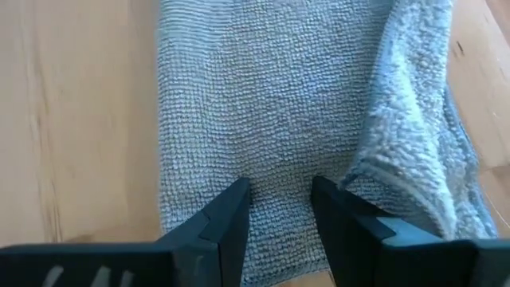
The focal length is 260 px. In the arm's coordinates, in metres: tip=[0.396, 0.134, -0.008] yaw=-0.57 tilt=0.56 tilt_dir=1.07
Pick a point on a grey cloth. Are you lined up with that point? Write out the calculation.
Grey cloth: at (305, 95)
Spot straight below the gripper: (282, 188)
Offset right in the image ≈ 0.011 m
Offset up in the image ≈ 0.040 m
Image right, in the arm's axes = (cos(yaw), sin(yaw)) = (cos(-0.57), sin(-0.57)) = (0.842, -0.540)
Image up, in the arm's axes = (-sin(yaw), cos(yaw)) = (0.540, 0.842)
Move = offset right × image right + offset up × image up = 0.011 × (0.842, -0.540) + 0.040 × (0.540, 0.842) = (0.031, 0.028) m
Goal = tip + move = (0.396, 0.134) + (0.031, 0.028) = (0.427, 0.162) m
Distance to move = √(0.031² + 0.028²) = 0.042 m
Lined up (within 0.02 m)? 0.042 ≥ 0.02, so no
